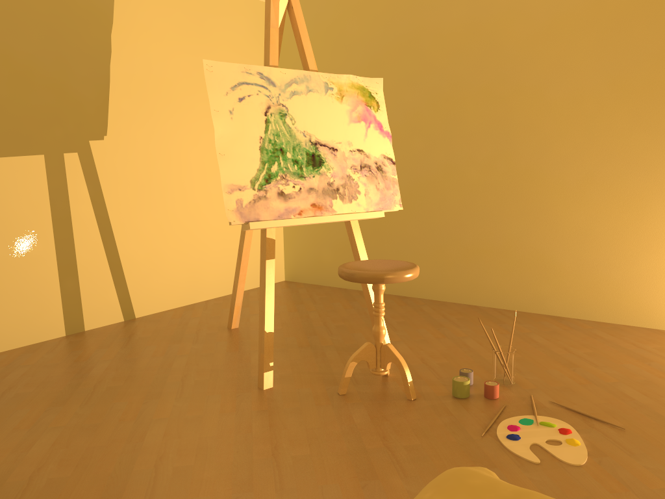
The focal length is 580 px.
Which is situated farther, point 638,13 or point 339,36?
point 339,36

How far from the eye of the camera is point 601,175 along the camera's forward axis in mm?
3426

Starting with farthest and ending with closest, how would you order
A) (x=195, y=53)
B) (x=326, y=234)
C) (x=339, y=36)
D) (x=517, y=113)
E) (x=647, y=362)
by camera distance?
(x=326, y=234)
(x=339, y=36)
(x=195, y=53)
(x=517, y=113)
(x=647, y=362)

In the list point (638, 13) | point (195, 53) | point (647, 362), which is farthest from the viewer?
point (195, 53)

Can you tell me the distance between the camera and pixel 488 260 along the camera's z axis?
12.8 feet

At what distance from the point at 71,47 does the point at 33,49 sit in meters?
0.23

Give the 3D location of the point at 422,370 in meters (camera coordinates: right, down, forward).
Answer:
(0.43, 0.58, 2.75)

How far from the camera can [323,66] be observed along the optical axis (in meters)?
4.53

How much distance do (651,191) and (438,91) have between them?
1.50m

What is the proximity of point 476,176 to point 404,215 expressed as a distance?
2.05 ft

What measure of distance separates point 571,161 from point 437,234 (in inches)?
40.3

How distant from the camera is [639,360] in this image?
2.82m

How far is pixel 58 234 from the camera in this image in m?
3.39

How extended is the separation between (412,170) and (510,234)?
0.85 m

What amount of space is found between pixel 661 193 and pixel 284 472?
105 inches

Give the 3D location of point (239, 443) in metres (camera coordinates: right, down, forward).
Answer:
(-0.33, 0.69, 2.05)

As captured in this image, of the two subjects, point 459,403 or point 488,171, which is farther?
point 488,171

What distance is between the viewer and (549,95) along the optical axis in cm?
355

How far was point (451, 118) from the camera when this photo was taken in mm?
3948

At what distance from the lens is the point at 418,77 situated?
4.05 m

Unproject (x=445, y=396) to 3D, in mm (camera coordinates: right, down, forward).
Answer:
(476, 622, 2434)

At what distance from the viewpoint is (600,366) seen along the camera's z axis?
109 inches

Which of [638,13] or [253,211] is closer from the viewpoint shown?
[253,211]
